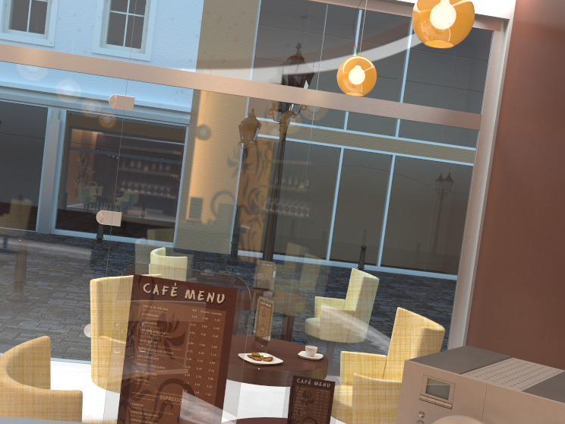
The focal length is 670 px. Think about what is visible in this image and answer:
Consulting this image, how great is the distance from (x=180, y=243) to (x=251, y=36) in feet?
6.28

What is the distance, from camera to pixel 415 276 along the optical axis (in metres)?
6.20

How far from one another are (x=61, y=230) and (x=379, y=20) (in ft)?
11.0

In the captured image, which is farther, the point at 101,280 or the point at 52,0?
the point at 52,0

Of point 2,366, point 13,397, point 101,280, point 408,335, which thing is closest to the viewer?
point 13,397

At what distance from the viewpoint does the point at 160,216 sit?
19.3 ft

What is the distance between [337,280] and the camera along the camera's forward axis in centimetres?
611

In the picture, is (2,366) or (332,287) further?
(332,287)

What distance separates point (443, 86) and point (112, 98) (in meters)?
2.94

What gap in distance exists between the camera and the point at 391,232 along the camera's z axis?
20.2 feet

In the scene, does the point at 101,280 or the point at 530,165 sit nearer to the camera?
the point at 101,280

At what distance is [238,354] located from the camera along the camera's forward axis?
125 cm

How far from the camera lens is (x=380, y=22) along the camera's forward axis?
19.9 feet

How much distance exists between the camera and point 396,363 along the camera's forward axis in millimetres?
4548

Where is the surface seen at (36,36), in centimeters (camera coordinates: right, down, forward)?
(-206, -147, 571)

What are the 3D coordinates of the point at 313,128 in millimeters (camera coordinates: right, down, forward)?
(273, -744, 6026)

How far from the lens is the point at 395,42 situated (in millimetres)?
6090

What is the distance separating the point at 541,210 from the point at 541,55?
131 centimetres

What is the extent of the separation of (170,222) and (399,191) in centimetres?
208

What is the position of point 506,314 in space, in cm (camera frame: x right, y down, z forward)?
(183, 84, 549)

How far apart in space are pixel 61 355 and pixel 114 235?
1157mm

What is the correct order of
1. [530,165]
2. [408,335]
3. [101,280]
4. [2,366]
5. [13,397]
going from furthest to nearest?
[530,165]
[408,335]
[101,280]
[2,366]
[13,397]

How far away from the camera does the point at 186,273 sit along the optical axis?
1263 mm
